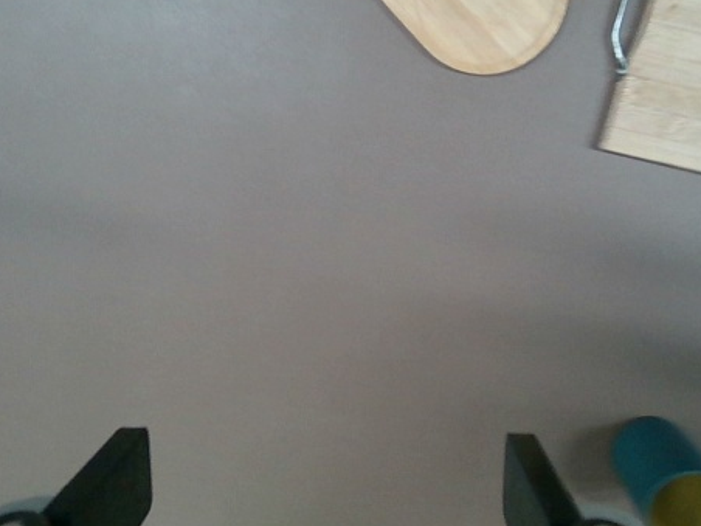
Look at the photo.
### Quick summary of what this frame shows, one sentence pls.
A wrist-camera view of a plain grey surface with two black gripper fingers at the bottom, light wooden pieces at the top right and a blue cylindrical object with a yellow end at the bottom right.

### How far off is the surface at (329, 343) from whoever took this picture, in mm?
596

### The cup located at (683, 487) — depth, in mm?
542

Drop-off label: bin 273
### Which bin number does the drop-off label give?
The drop-off label says bin 273.

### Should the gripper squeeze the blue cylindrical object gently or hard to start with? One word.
Gently

